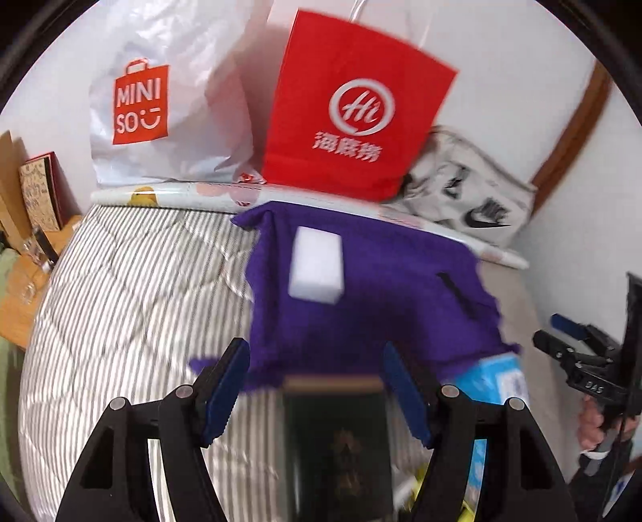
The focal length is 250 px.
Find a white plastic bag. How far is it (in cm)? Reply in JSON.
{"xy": [458, 187], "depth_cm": 36.2}
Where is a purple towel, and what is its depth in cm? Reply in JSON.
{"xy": [415, 292], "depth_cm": 32.2}
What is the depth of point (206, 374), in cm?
8.2
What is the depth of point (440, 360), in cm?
27.0
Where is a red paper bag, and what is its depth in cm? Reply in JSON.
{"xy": [357, 100], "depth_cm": 25.5}
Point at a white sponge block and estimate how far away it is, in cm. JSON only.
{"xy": [317, 256], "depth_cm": 26.2}
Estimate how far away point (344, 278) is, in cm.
29.7
